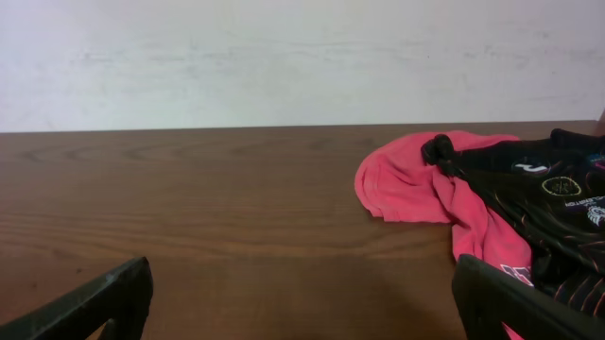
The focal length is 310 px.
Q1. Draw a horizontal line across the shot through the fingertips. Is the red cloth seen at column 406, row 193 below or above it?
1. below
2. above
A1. 2

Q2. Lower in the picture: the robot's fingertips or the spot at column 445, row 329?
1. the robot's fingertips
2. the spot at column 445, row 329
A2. 2

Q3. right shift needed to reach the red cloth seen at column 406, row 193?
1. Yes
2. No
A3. 1

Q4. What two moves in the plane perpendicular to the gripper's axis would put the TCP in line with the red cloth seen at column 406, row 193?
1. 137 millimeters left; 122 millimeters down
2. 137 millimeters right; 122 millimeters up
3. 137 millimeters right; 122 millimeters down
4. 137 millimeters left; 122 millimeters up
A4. 3

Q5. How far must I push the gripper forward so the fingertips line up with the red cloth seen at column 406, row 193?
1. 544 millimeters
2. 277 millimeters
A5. 2

